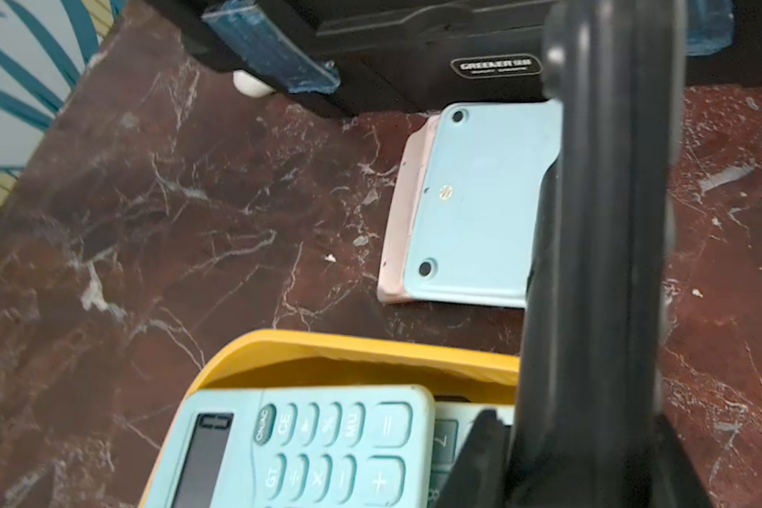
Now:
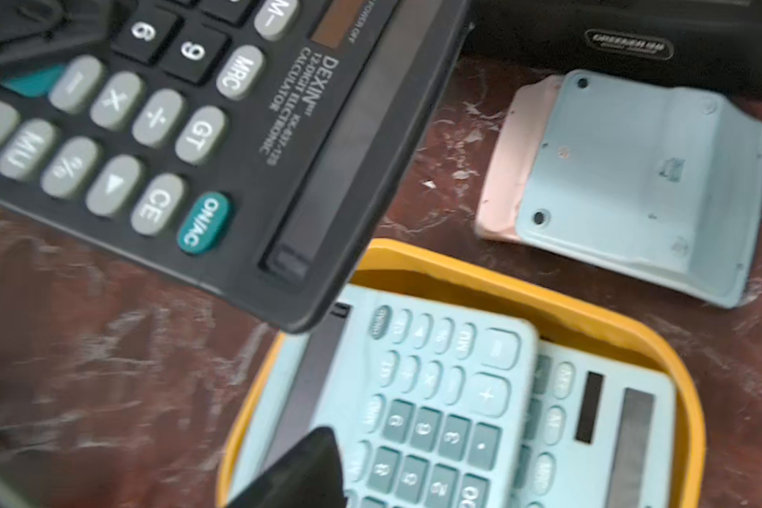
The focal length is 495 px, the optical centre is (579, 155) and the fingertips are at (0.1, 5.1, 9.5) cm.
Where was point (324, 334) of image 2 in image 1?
[205, 453]
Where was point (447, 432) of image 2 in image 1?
out of view
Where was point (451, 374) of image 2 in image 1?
[341, 465]
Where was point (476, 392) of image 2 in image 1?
[369, 480]
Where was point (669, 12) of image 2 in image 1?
[515, 23]
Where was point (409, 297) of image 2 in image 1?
[295, 389]
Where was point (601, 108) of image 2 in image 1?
[480, 138]
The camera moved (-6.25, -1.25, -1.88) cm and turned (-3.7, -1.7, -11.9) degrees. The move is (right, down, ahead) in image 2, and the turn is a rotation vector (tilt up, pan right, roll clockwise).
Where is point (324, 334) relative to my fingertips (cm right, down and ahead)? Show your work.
In image 1: (205, 453)
Lens distortion: small
Corrected for the turn = (205, 453) rotated by (3.7, 1.7, 11.9) degrees = (191, 329)
Shift in x = 191 - 324 = -133 px
Pixels from centre = 191 - 579 = -388 px
Depth = (focal length * move right - pixels from centre * move ahead) / shift = (495 * (-6.25) - (-388) * (-1.88)) / (-133) = (-3093.75 - 729.44) / (-133) = -3823.19 / (-133) = 28.7 cm
Right of the camera ~ -14.8 cm
Down from the camera ~ 9.7 cm
Offset = (right, down, depth) - fingertips = (-14.8, 9.7, 28.7) - (0.1, 5.1, 9.5) = (-14.9, 4.6, 19.2) cm
Between the fingers? no
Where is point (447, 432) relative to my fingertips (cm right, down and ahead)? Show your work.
In image 1: out of view, so can't triangulate
Estimated depth ~ 25.4 cm
Right of the camera ~ -6.8 cm
Down from the camera ~ 13.2 cm
Offset = (right, down, depth) - fingertips = (-6.8, 13.2, 25.4) - (0.1, 5.1, 9.5) = (-6.9, 8.1, 15.9) cm
Between the fingers? no
